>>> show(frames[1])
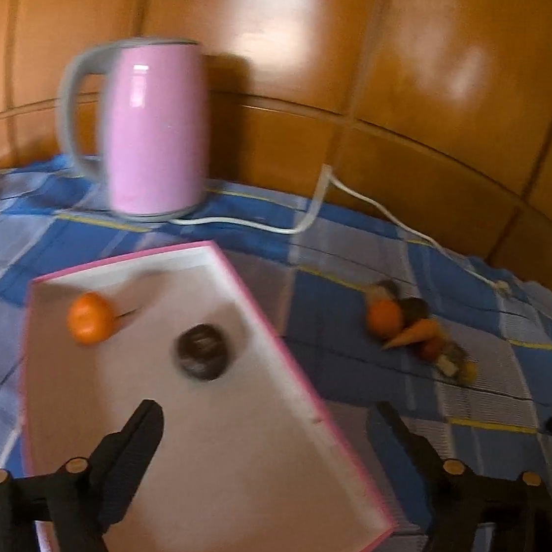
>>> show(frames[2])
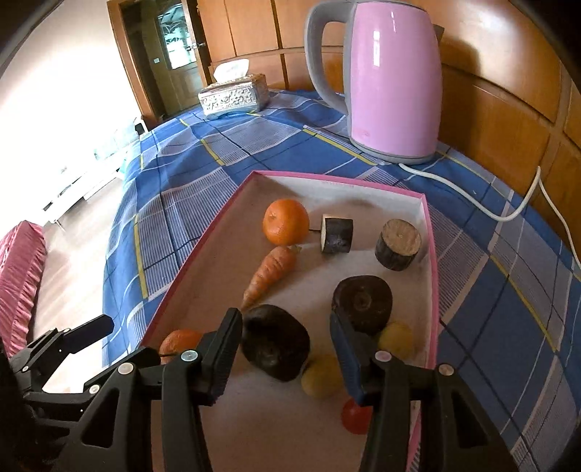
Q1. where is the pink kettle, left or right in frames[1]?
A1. left

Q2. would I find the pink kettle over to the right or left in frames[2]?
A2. right

